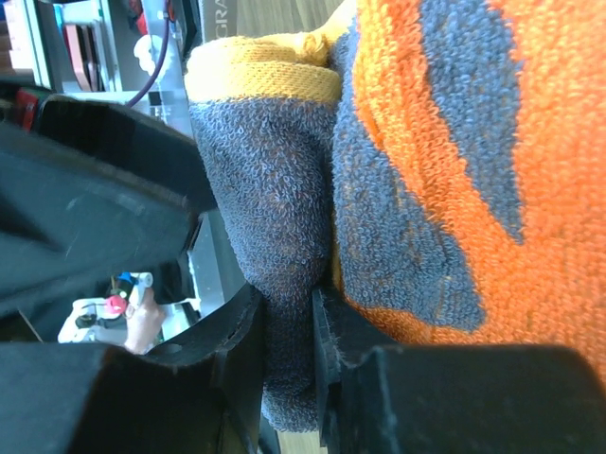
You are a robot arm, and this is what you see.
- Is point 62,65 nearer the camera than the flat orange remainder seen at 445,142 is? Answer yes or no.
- no
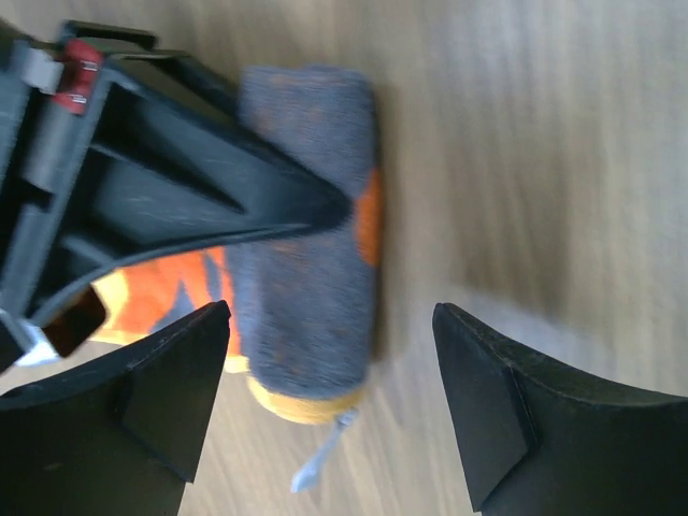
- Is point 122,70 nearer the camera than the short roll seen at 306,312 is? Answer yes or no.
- yes
